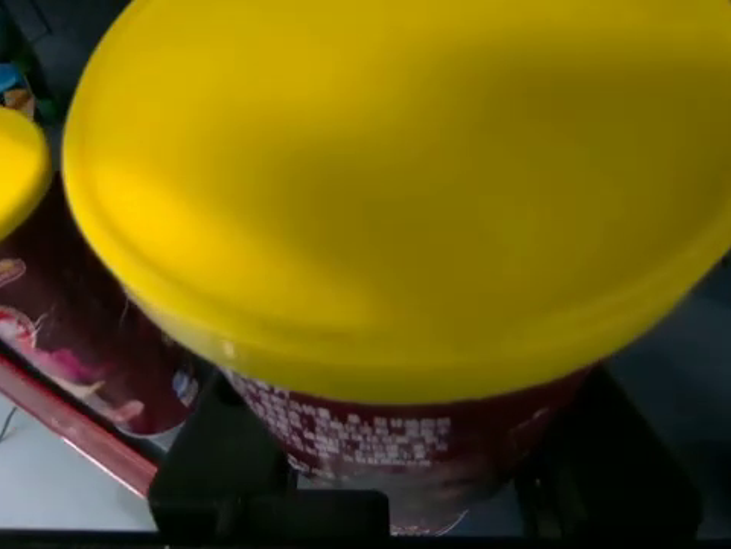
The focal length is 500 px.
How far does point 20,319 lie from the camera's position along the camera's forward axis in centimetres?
17.6

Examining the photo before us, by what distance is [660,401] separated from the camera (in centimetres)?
33.5

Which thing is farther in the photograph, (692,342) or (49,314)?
(692,342)

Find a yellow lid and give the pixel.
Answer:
[419, 182]

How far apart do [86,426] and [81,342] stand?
166 mm

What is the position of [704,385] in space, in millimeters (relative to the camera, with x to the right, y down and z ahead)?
(223, 73, 341)

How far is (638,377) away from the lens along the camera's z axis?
13.51 inches

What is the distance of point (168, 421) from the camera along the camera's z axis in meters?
0.288

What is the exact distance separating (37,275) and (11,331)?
0.030 meters

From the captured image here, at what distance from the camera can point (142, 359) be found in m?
0.240

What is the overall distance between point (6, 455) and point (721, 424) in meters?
1.336

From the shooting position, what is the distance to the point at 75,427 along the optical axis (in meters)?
0.338

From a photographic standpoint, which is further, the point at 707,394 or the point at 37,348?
the point at 707,394

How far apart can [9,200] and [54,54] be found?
1.677ft

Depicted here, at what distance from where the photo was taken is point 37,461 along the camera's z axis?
111.4 cm

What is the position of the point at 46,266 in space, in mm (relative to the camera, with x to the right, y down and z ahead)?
(-107, -3, 169)

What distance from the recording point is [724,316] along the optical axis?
369mm

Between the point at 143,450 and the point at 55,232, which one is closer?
the point at 55,232
